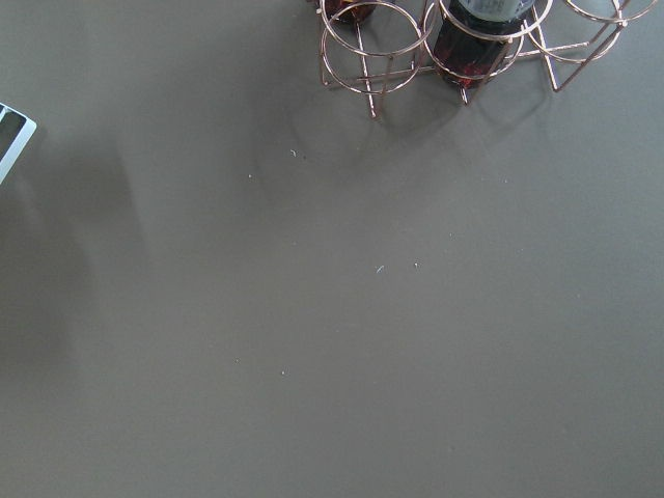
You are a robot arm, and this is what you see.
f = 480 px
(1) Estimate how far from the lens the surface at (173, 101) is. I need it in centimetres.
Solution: around 39.5 cm
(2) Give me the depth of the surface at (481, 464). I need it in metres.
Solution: around 0.392 m
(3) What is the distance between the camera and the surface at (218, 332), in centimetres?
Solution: around 39.0 cm
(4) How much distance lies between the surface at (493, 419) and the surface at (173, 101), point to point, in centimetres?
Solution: around 36.9 cm
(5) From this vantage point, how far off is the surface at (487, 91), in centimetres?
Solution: around 40.2 cm
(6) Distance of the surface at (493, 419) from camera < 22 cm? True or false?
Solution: false
